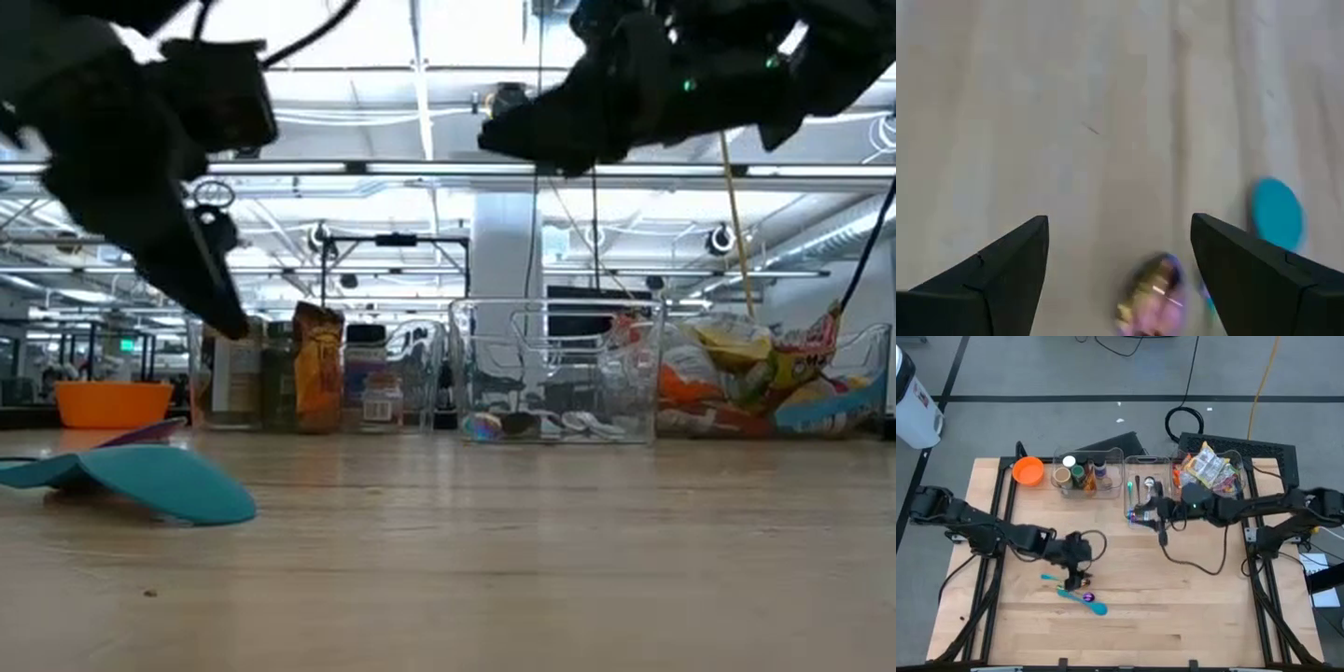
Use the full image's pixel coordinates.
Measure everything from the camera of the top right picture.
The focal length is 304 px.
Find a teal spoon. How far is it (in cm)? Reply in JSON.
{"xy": [1276, 214], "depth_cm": 19.4}
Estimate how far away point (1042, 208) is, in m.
0.178
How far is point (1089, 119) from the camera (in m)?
0.198
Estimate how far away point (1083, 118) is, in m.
0.198
